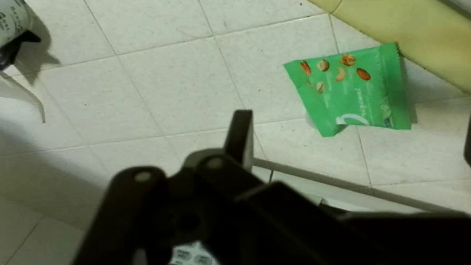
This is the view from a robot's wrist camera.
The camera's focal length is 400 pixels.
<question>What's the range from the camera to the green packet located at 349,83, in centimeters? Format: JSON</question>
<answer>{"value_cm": 35.8}</answer>
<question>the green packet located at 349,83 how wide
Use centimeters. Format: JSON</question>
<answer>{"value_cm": 6.7}</answer>
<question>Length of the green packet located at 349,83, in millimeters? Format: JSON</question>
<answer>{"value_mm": 96}</answer>
